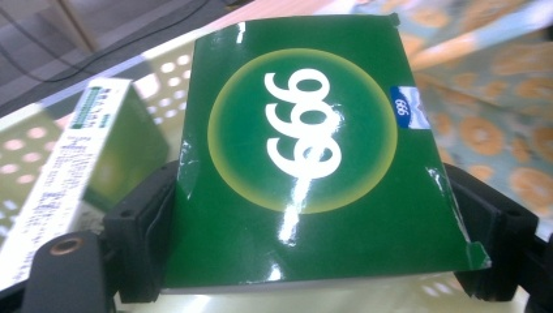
Question: Estimate the camera's range to pixel (205, 224). Round it.
Answer: About 6 centimeters

Question: Estimate the camera's range to the box @ (300, 150). Round it.
Answer: About 7 centimeters

Question: Estimate the camera's range to pixel (282, 209). Round it.
Answer: About 6 centimeters

